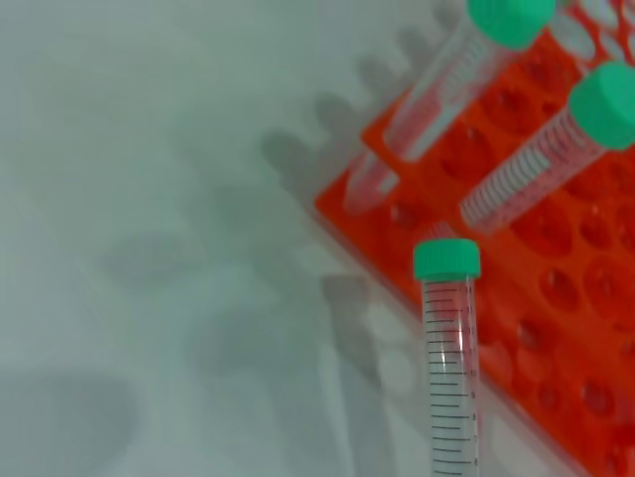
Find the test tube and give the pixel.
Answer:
(448,369)

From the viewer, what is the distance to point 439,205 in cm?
20.2

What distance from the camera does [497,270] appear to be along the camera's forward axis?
203 mm

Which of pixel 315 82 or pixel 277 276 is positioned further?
pixel 315 82

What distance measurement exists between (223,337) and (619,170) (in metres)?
0.172

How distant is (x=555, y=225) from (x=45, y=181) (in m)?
0.182

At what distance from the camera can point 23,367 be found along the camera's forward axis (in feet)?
0.602

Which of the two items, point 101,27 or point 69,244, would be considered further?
point 101,27

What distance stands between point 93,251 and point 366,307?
103mm

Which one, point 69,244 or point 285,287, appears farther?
point 285,287

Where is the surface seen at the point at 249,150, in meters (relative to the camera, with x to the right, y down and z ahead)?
(-0.025, -0.037, 0.249)

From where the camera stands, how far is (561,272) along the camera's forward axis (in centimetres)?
20.9

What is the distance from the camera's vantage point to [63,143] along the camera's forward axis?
0.719 ft

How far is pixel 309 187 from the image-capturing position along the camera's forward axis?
0.253 m

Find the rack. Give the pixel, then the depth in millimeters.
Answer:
[556,288], 207 millimeters

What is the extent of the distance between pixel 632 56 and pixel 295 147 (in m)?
0.179

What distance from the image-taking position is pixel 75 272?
0.660ft

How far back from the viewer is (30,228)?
20.2 centimetres

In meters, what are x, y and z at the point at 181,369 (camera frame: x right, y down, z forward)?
(-0.043, 0.042, 0.201)
